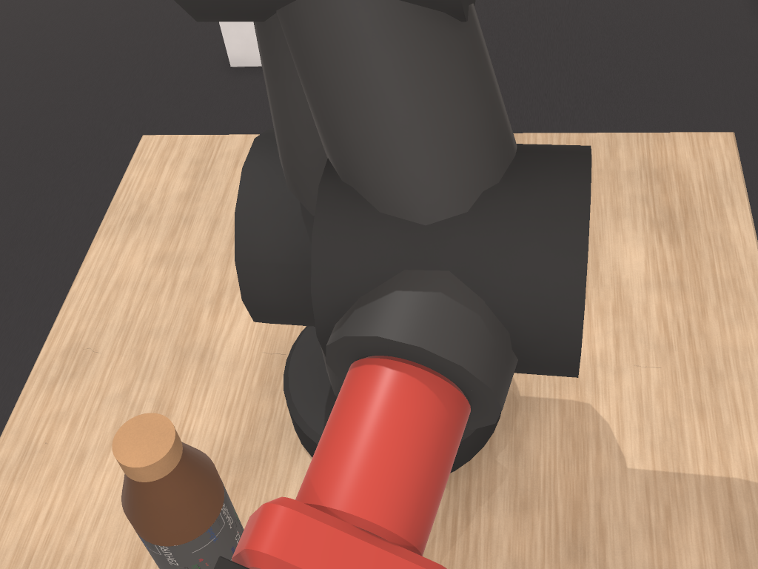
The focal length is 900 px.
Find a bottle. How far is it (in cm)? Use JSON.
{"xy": [174, 496], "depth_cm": 43.3}
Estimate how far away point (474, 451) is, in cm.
55.7
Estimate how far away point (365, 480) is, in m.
0.350
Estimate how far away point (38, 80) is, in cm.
202.9
